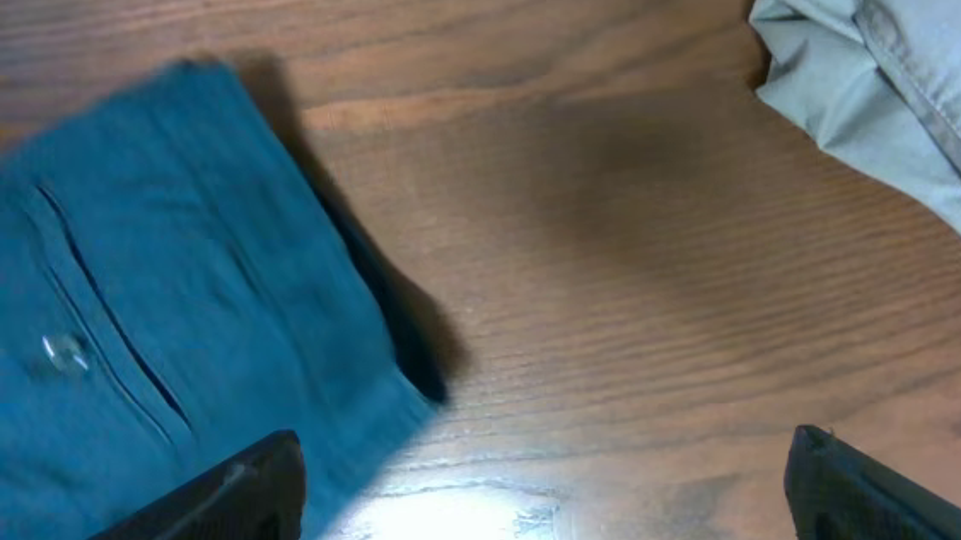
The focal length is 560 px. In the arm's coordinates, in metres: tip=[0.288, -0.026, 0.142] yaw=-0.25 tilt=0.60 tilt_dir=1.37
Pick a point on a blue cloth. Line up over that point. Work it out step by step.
Blue cloth: pixel (154, 342)
Spot straight below the gripper: (554, 408)
Offset right in the picture ≈ -0.175 m
Offset up in the picture ≈ 0.027 m
Picture right, in the arm's axes = (cos(yaw), sin(yaw)) = (cos(-0.25), sin(-0.25)) = (0.969, -0.247)
Picture up, in the arm's axes = (-sin(yaw), cos(yaw)) = (0.247, 0.969)
Move = offset right × picture right + offset up × picture up = -0.175 × (0.969, -0.247) + 0.027 × (0.247, 0.969) = (-0.163, 0.069) m
Target = tip + move = (0.288, -0.026) + (-0.163, 0.069) = (0.125, 0.043) m
Distance to move = √((-0.163)² + 0.069²) = 0.177 m
Lined up before the move (within 0.02 m)? 0.177 ≥ 0.02, so no
